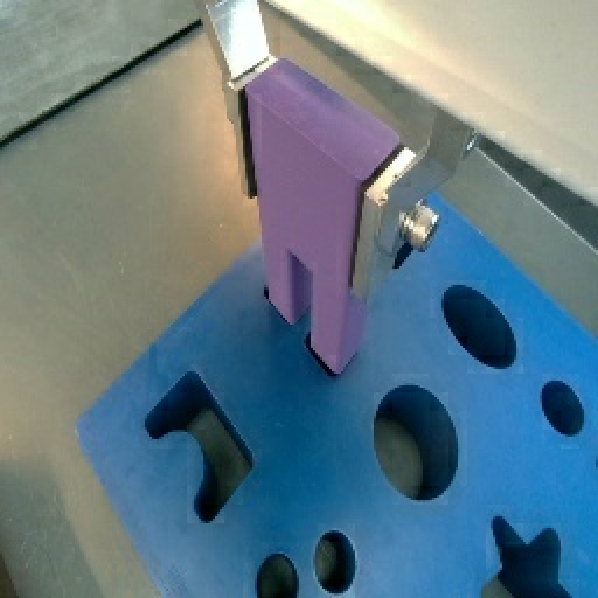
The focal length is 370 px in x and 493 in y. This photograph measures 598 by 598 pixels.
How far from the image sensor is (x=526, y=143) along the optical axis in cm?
6.5

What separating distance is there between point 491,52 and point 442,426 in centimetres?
16.1

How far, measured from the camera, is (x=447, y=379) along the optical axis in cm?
19.4

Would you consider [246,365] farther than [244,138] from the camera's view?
Yes

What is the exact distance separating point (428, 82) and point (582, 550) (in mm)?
184

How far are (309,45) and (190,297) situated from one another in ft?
0.79

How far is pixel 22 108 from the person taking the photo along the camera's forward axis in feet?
1.01

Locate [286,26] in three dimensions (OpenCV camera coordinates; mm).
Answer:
(-7, -215, 382)

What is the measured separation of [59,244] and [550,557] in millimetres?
336

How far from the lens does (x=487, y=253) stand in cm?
22.5

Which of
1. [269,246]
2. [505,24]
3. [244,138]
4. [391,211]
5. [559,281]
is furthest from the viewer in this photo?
[559,281]

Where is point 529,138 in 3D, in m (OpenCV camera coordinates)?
(0.043, -0.022, 0.065)

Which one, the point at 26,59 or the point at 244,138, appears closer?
the point at 244,138

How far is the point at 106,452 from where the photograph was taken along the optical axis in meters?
0.17

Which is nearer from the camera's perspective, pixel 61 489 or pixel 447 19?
pixel 447 19

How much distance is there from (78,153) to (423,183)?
0.30m

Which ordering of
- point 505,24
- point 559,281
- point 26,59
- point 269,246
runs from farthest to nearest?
point 26,59
point 559,281
point 269,246
point 505,24

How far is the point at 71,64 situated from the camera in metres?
0.32

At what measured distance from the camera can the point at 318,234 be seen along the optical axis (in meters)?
0.13

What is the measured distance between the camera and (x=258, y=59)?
0.13m

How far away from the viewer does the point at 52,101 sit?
12.48 inches

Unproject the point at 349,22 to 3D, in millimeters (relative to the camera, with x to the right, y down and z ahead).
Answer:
(13, -48, 83)
